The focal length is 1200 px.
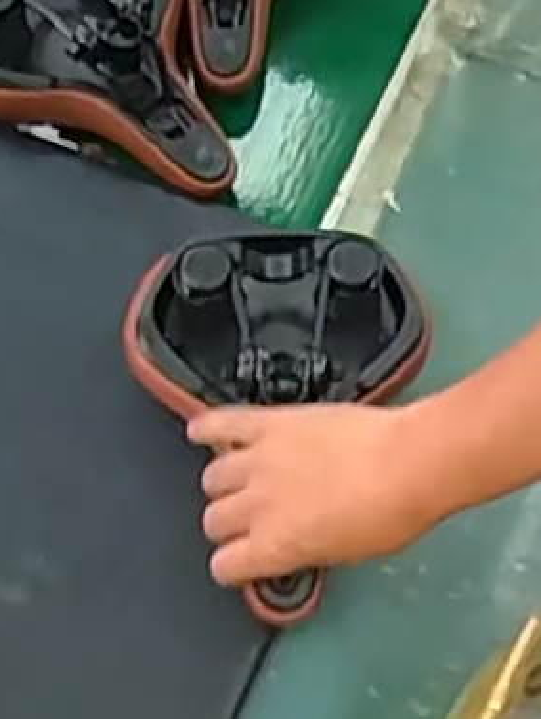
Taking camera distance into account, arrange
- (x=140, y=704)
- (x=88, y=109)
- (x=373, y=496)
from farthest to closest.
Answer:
(x=88, y=109) → (x=140, y=704) → (x=373, y=496)

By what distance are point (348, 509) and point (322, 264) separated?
18.1 cm

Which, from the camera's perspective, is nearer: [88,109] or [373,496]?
[373,496]

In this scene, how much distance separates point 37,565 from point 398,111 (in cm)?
42.7

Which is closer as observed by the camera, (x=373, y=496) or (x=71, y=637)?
(x=373, y=496)

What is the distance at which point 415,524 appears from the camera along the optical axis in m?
0.62

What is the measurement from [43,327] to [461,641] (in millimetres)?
351

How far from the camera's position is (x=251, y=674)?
74.5 centimetres

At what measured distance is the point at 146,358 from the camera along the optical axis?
29.22 inches

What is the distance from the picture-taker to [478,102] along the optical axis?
0.93 metres

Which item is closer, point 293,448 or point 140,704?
point 293,448

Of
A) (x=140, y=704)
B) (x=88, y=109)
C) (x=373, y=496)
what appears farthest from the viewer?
(x=88, y=109)

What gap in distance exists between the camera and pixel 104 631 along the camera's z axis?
0.75 meters

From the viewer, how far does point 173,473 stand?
31.40 inches

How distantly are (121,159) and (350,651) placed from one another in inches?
15.55

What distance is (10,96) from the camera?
0.88m

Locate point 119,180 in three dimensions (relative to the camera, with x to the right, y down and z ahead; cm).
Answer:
(-11.1, -13.1, 88.0)

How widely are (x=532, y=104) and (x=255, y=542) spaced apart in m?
0.46

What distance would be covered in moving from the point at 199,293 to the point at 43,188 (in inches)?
8.25

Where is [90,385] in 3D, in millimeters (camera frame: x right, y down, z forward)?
(-122, 17, 824)

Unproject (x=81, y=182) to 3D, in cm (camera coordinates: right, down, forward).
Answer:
(-13.9, -13.0, 88.1)

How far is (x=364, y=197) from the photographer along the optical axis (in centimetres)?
88.8

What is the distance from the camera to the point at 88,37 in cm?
85.0
